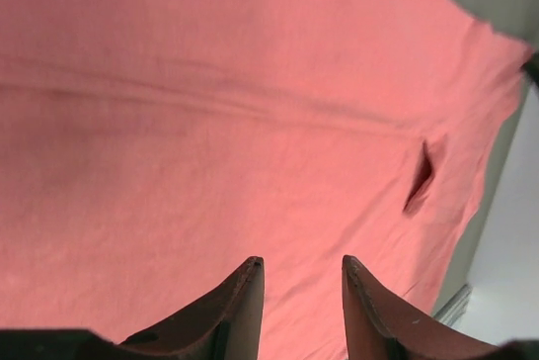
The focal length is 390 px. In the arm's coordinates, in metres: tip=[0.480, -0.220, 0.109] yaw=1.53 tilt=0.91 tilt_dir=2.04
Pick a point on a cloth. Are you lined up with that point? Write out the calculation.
Cloth: pixel (225, 126)
Where the gripper would land if lowered vertically: (181, 202)
Gap right in the picture ≈ 0.032 m
Gap up in the picture ≈ 0.034 m
Picture right, in the arm's axes = (cos(yaw), sin(yaw)) = (cos(1.53), sin(1.53)) = (0.041, 0.999)
Picture up, in the arm's axes = (-sin(yaw), cos(yaw)) = (-0.999, 0.041)
Move = gap right × picture right + gap up × picture up = 0.032 × (0.041, 0.999) + 0.034 × (-0.999, 0.041) = (-0.033, 0.033) m
Goal = tip + move = (0.480, -0.220) + (-0.033, 0.033) = (0.447, -0.187) m
Distance to move = √((-0.033)² + 0.033²) = 0.047 m
Lined up (within 0.02 m)? 0.047 ≥ 0.02, so no
